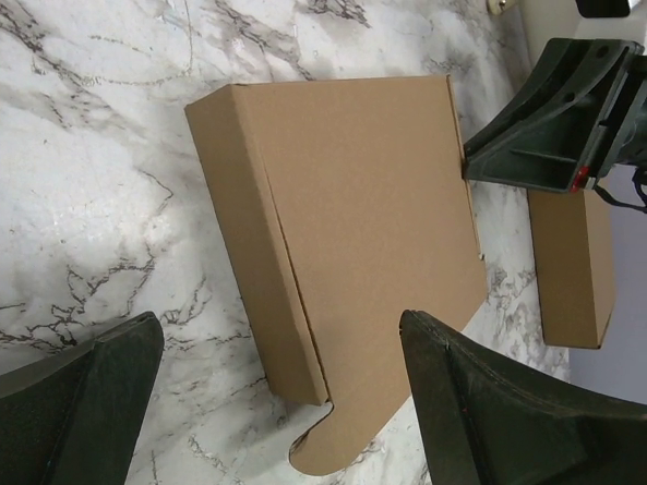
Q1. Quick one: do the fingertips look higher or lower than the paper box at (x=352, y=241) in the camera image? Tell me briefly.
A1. In the camera image, the fingertips appear lower than the paper box at (x=352, y=241).

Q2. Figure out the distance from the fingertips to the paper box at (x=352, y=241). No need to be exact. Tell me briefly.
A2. 6 centimetres, roughly.

